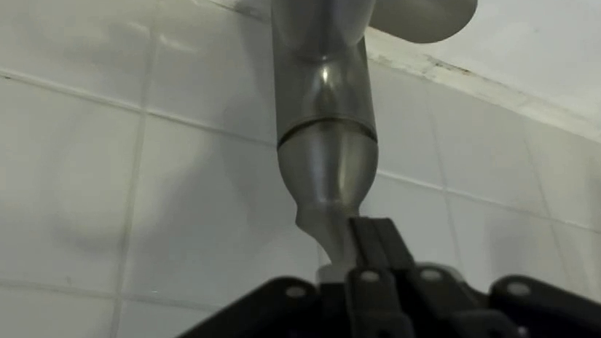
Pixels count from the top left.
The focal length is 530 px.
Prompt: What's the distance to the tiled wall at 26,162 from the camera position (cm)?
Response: The camera is 25.4 centimetres from the tiled wall at 26,162.

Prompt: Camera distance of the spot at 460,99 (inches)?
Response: The spot at 460,99 sits about 18.1 inches away.

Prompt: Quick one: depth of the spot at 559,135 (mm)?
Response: 507 millimetres, roughly.

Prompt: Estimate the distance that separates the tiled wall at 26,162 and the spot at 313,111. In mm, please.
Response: I get 141 millimetres.

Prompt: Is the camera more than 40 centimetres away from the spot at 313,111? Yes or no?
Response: no

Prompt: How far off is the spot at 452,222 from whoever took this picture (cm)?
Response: 38.1 centimetres.

